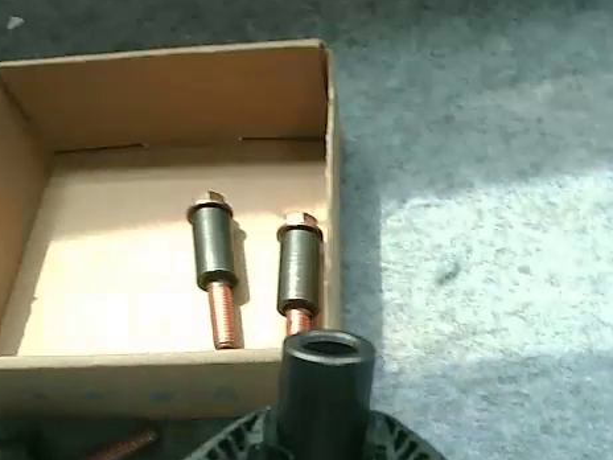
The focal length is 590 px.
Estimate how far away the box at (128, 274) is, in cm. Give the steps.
Actual size ≈ 15.9 cm
Endpoints: (128, 53), (128, 415)
Size in the image = 415 - 53 = 362 px
Depth = focal length × actual size / size in the image = 590 × 15.9 / 362 = 25.9 cm
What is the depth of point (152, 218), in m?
0.286
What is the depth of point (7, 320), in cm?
26.3
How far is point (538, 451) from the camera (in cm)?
21.9
